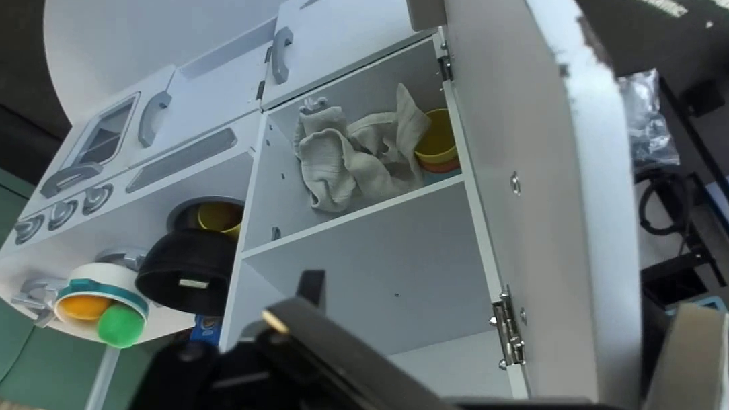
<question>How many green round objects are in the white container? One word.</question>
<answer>One</answer>
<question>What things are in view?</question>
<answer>A white toy kitchen with an open cabinet, a pale cloth, yellow cups, a black bowl, and a white container holding orange and green objects.</answer>
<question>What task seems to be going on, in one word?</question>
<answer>Tidying</answer>
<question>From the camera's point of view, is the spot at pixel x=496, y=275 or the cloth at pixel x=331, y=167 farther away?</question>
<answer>The cloth at pixel x=331, y=167.</answer>
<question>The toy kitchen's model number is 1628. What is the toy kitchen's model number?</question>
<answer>The toy kitchen's model number is 1628.</answer>
